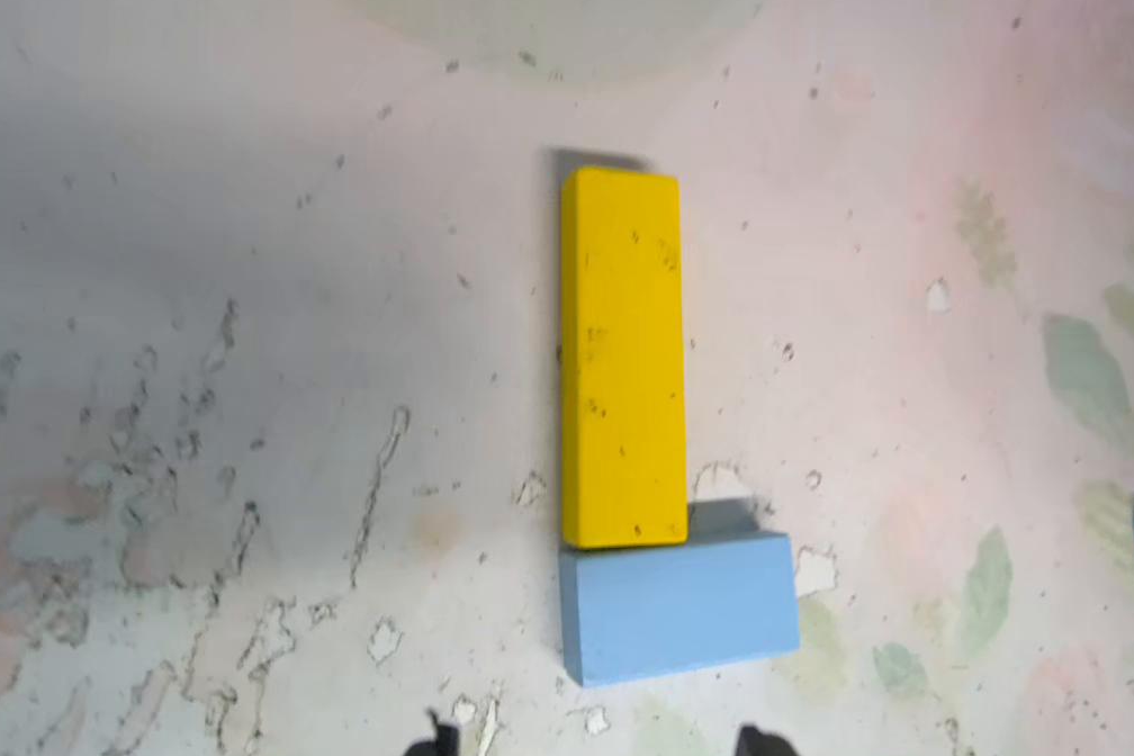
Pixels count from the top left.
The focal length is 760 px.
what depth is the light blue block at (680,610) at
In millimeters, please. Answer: 186 mm.
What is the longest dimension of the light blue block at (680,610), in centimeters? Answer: 6.1 cm.
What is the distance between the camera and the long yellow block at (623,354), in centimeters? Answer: 19.2 cm.
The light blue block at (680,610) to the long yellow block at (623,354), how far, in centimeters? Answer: 6.0 cm.
